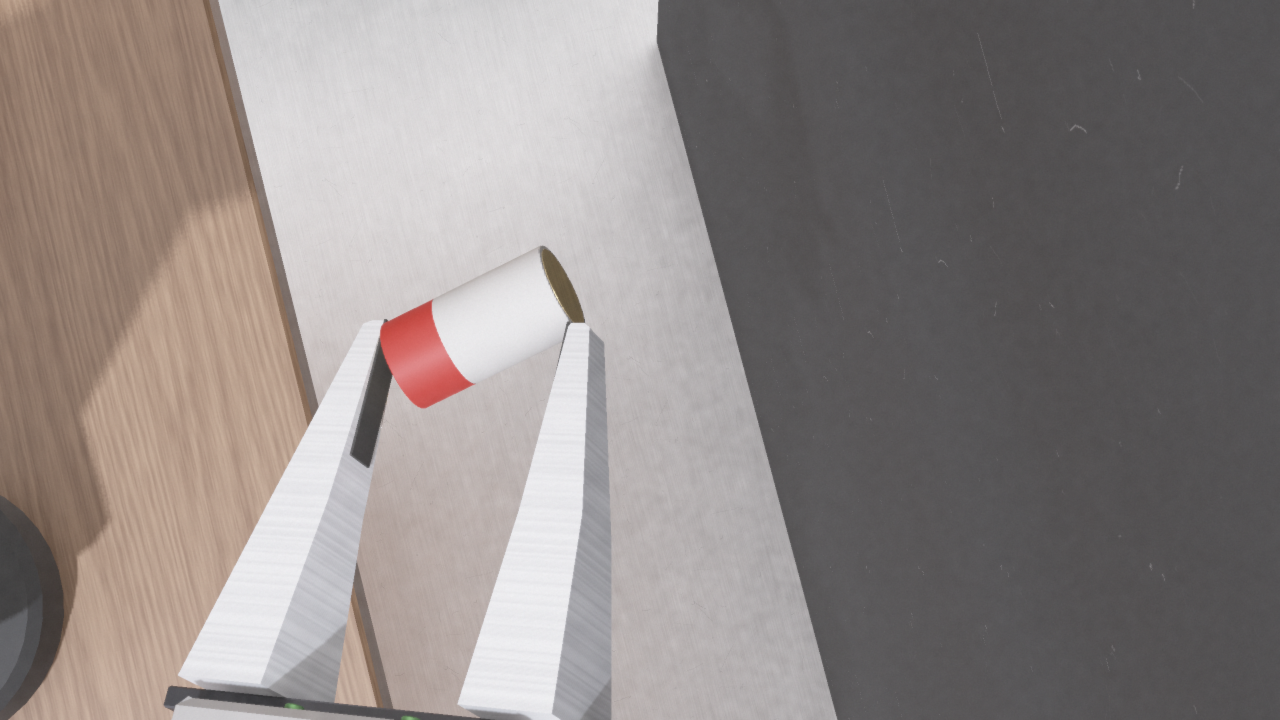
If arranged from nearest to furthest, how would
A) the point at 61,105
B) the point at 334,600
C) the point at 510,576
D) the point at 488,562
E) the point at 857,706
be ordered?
1. the point at 510,576
2. the point at 334,600
3. the point at 61,105
4. the point at 857,706
5. the point at 488,562

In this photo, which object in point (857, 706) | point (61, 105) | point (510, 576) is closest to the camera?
point (510, 576)

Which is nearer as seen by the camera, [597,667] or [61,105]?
[597,667]

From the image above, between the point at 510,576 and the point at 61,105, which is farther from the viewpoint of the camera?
the point at 61,105

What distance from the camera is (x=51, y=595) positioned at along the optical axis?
73.6 centimetres

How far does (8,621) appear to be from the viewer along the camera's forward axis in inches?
28.32

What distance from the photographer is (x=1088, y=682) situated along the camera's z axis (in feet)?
2.15

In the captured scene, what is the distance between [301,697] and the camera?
56.1 centimetres

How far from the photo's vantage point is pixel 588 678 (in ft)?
1.74

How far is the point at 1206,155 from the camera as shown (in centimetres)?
40.9

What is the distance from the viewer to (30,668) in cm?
72.2

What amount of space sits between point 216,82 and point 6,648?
0.695 feet

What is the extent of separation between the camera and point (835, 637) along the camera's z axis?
1510mm

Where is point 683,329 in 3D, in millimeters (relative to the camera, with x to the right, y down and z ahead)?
(35, -24, 1717)

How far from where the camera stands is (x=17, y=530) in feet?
2.38

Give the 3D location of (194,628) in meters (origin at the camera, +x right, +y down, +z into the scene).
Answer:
(-0.156, 0.094, 0.754)

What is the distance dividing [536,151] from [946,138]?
3.590ft

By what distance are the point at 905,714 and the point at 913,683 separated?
0.08 meters

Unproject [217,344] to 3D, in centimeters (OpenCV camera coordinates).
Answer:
(-15.0, -0.5, 76.4)

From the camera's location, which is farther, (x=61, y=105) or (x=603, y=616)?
(x=61, y=105)

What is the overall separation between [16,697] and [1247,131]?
49.4 cm

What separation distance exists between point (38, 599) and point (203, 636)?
18.7 centimetres

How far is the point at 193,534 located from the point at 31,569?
0.06 m
